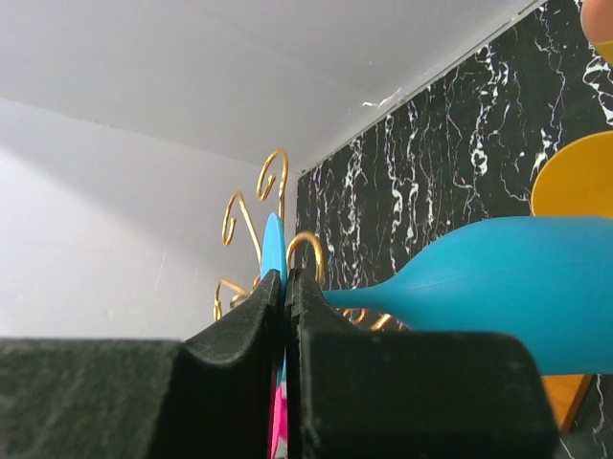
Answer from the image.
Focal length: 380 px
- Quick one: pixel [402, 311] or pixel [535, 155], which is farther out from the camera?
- Pixel [535, 155].
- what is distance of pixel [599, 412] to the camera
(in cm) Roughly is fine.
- Approx. 36 centimeters.
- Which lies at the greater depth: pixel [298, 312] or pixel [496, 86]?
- Pixel [496, 86].
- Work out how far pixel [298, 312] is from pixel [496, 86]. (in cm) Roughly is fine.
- Approx. 55 centimeters.
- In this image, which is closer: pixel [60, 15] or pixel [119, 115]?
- Pixel [60, 15].
